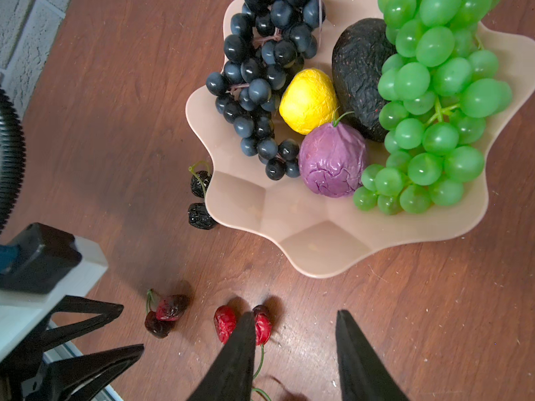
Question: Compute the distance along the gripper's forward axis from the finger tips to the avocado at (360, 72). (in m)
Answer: 0.128 metres

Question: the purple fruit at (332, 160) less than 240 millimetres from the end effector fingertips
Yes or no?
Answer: yes

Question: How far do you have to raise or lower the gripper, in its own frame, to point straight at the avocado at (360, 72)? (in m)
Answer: up: 0.089 metres

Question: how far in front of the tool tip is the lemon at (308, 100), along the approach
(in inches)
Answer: 5.5 inches

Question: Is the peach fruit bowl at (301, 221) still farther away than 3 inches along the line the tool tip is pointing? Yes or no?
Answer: yes

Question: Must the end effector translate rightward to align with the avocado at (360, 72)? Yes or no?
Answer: yes

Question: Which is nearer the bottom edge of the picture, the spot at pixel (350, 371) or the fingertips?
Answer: the spot at pixel (350, 371)

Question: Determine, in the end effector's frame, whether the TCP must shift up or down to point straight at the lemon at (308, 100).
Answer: up

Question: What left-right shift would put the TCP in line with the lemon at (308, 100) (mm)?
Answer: right: 12 millimetres

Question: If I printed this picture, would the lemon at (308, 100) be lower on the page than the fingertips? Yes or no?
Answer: no

